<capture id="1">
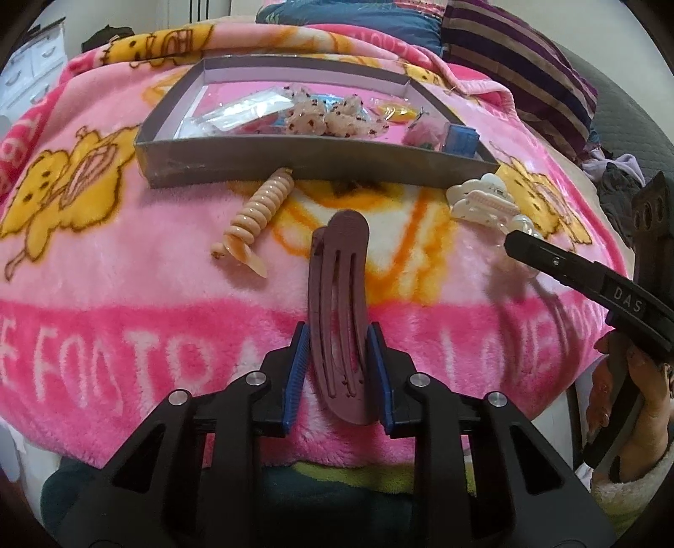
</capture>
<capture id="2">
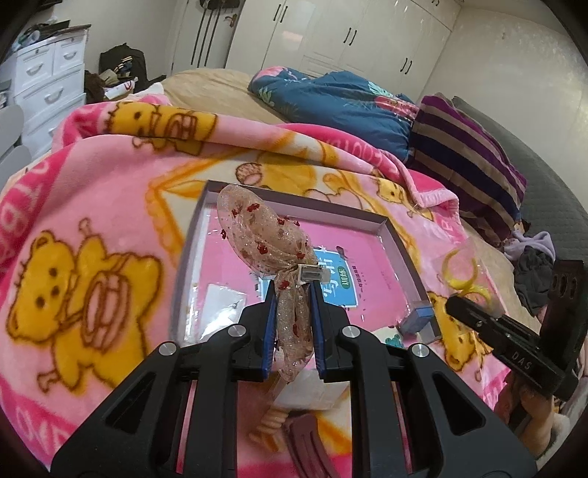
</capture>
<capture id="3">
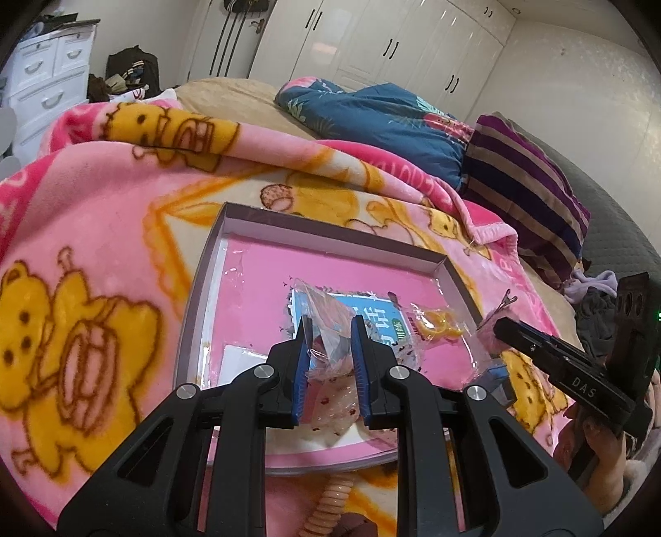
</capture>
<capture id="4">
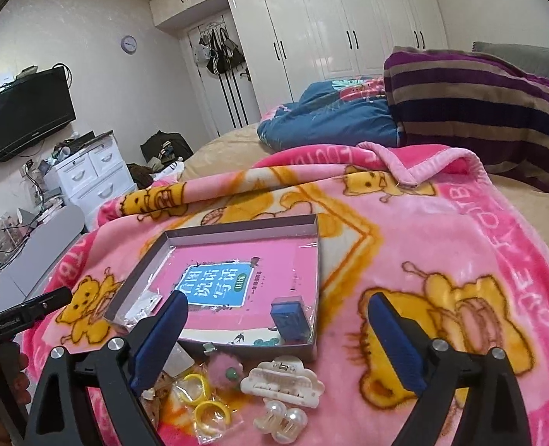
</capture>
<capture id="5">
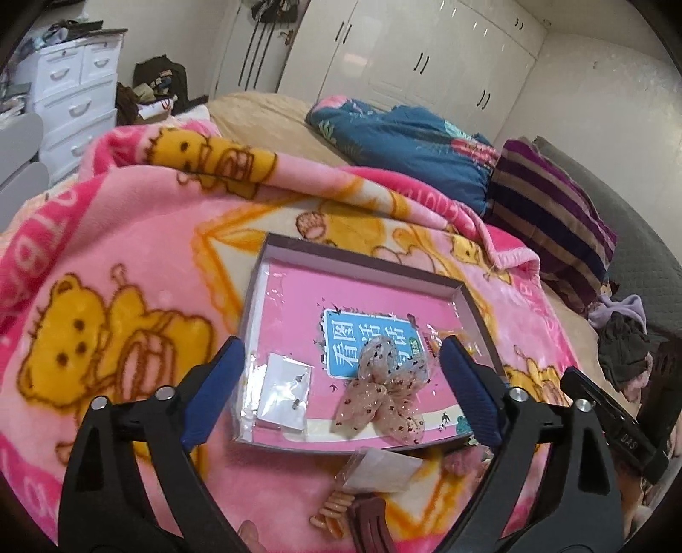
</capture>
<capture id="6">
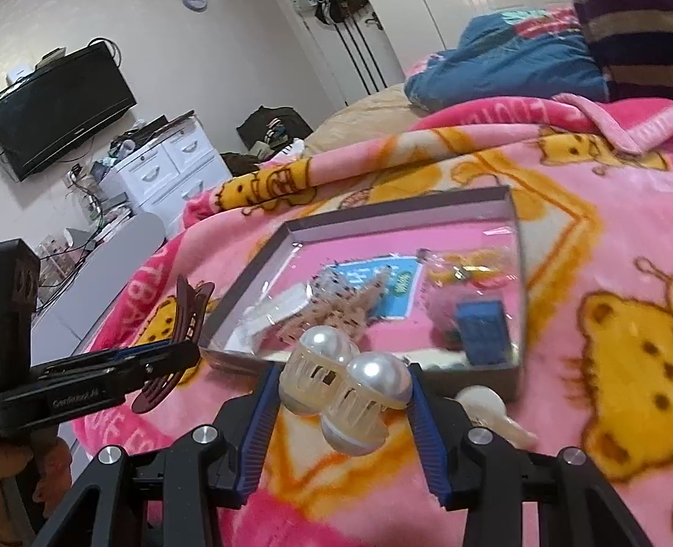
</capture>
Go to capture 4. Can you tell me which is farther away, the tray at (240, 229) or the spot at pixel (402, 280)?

the tray at (240, 229)

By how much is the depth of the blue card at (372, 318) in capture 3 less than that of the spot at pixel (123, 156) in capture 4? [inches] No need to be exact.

61 inches

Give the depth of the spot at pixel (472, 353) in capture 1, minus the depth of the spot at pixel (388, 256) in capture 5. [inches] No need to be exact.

-11 inches

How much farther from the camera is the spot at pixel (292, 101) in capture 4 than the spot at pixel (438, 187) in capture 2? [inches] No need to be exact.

73 inches

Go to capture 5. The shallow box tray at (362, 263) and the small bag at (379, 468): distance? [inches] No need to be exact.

around 10 inches

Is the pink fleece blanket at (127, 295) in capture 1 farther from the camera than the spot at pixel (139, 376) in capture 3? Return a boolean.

false

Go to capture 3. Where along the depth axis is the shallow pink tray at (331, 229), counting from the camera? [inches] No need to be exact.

around 11 inches

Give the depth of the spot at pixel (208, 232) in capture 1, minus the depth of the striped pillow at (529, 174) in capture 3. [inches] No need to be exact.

-15 inches

